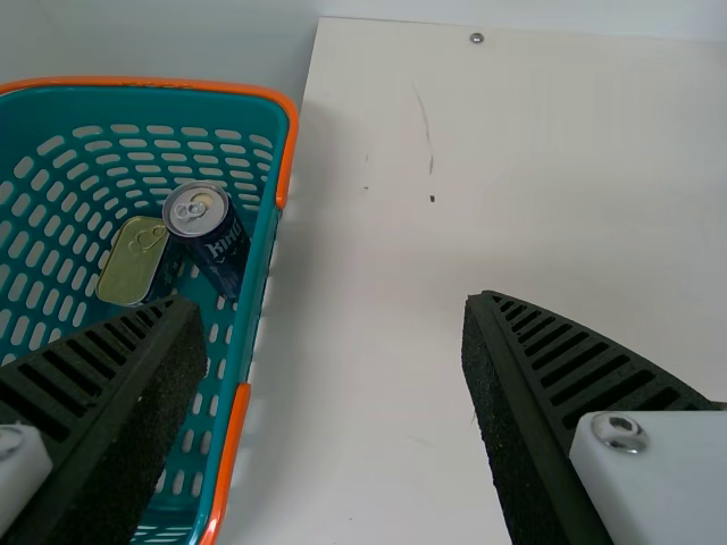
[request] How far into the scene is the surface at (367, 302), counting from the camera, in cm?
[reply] It's roughly 34.6 cm from the lens.
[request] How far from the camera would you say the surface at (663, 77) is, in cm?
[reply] Estimated at 44.1 cm.
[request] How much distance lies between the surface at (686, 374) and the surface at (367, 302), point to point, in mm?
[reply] Approximately 241 mm.
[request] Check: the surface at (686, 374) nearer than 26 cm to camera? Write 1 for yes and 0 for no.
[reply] 0
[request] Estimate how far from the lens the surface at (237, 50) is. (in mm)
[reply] Its depth is about 523 mm.
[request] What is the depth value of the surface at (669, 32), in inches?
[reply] It's roughly 18.0 in from the lens.
